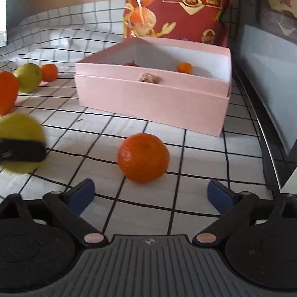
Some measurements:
width of the mandarin seen at <143, 158> in scene:
4.3 cm
the open pink box seen at <153, 100>-the mandarin seen at <143, 158> closer to camera:
the mandarin
